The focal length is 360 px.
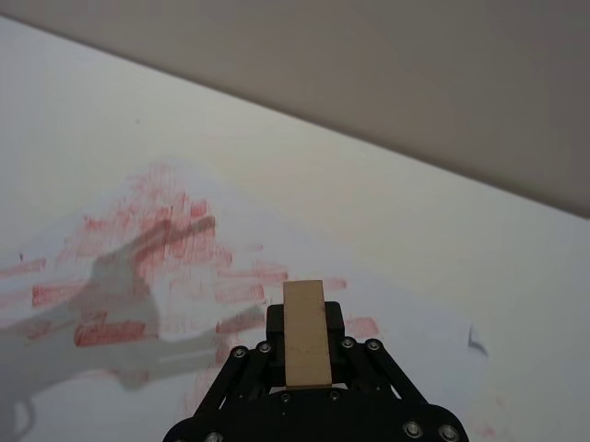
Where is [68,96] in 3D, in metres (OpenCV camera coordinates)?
(-0.257, -0.141, 0.403)

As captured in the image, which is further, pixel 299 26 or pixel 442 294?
pixel 299 26

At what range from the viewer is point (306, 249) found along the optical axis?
0.268 m

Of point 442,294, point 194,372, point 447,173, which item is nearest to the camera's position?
point 194,372

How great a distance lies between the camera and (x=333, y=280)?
25.1cm

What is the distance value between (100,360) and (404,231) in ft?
0.738

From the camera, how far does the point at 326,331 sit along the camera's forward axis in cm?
14.3

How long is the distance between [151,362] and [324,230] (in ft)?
0.483

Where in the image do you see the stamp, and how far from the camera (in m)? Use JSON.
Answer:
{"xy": [305, 341], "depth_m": 0.141}

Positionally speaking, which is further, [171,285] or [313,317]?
[171,285]

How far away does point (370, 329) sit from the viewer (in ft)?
0.751

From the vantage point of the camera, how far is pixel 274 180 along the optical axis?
1.037 feet

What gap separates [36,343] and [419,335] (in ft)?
0.787

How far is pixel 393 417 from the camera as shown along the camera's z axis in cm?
10.1

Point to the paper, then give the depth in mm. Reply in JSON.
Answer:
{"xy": [166, 249], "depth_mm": 268}

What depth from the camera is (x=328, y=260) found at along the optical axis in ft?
0.858

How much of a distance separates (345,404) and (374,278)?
5.95 inches

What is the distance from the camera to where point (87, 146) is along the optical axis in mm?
346

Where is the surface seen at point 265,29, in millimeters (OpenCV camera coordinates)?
(-31, -191, 358)
